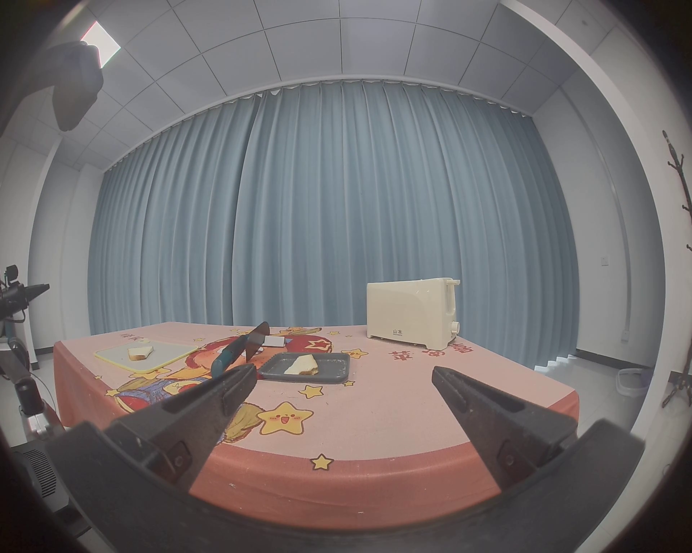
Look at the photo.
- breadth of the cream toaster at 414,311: 5.8 inches
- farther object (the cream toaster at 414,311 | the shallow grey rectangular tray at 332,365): the cream toaster
